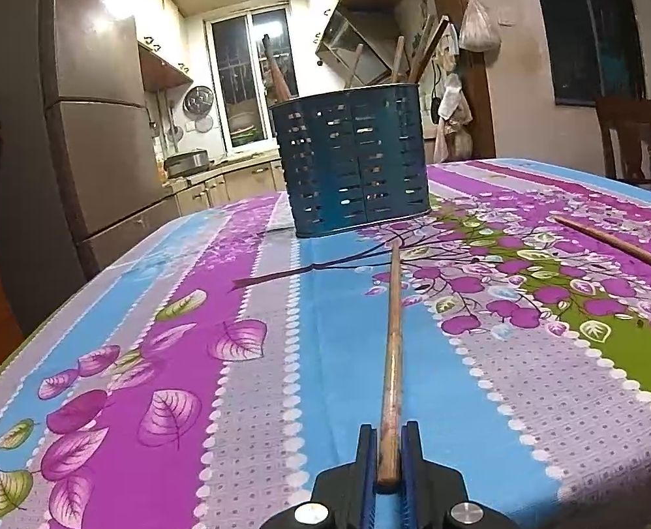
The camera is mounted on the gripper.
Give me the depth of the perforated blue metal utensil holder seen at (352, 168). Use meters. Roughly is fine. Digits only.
0.39
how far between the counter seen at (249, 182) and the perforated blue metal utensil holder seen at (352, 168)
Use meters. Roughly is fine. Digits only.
2.94
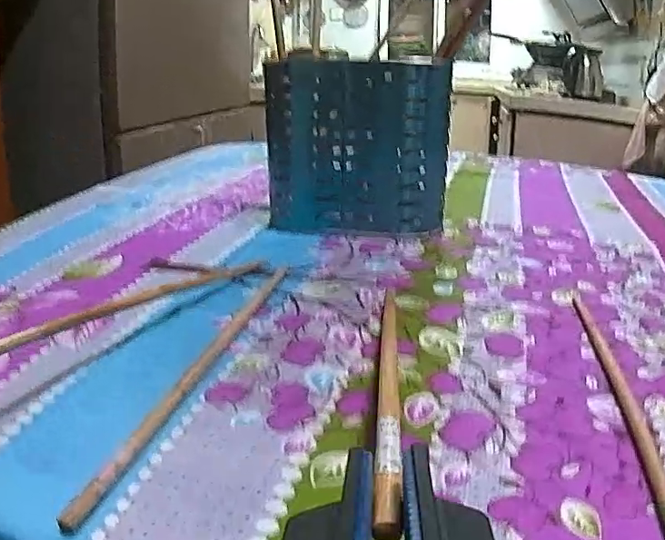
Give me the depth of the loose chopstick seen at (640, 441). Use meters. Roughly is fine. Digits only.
0.19
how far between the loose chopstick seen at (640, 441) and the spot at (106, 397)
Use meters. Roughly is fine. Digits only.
0.24
